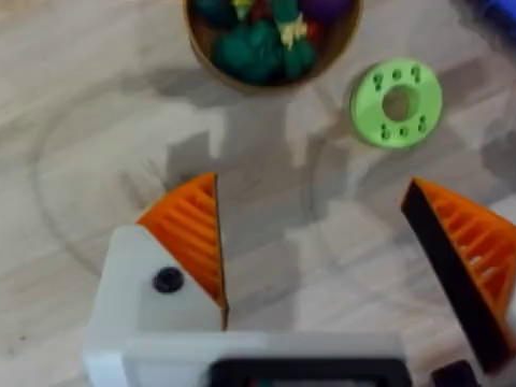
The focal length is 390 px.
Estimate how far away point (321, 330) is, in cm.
42.4
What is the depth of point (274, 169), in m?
0.416
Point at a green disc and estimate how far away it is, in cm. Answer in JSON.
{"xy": [403, 75], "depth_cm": 40.4}
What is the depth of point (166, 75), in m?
0.408
